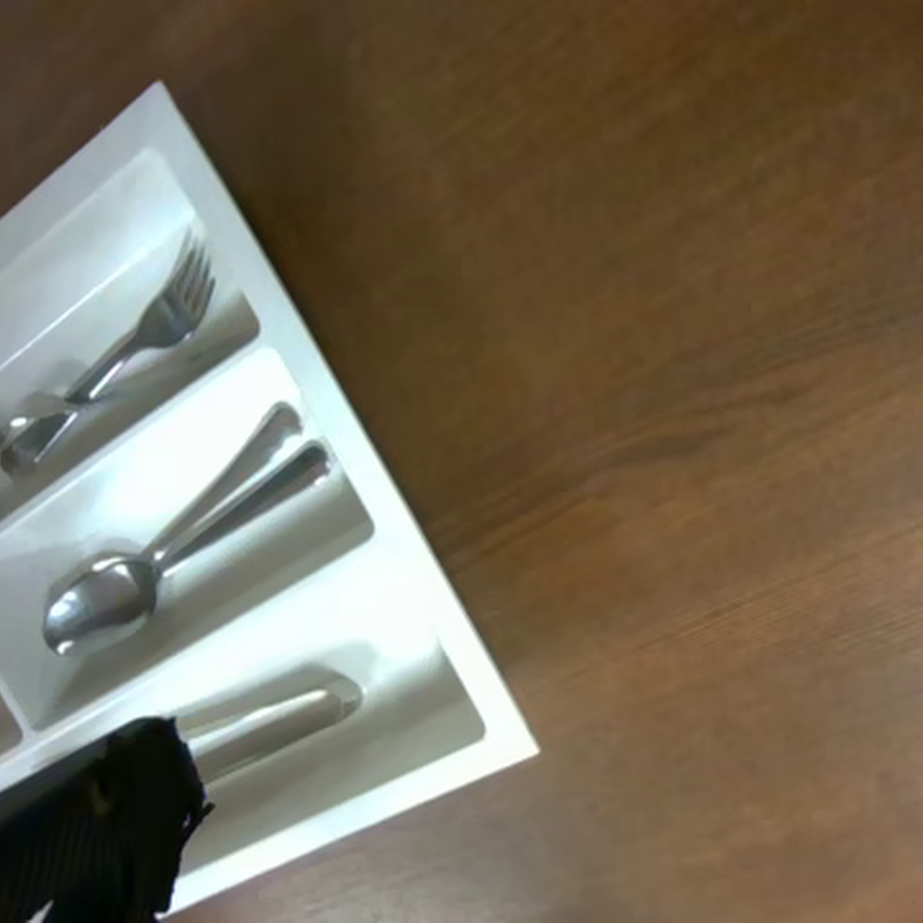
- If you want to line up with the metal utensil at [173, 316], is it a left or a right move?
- left
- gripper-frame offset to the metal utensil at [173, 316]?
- 20.9 cm left, then 3.8 cm down, then 33.9 cm forward
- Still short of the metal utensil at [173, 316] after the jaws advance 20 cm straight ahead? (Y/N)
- Y
